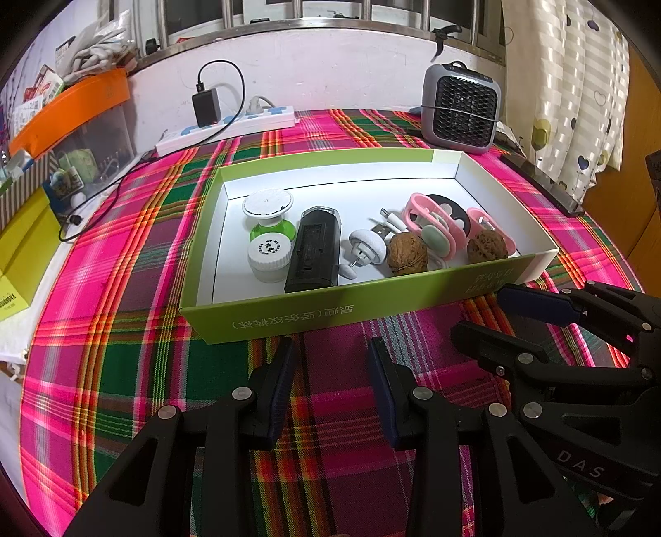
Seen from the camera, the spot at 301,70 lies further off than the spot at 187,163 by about nine centimetres.
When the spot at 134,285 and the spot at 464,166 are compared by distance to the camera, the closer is the spot at 134,285.
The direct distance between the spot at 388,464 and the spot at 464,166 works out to twenty-six centimetres.
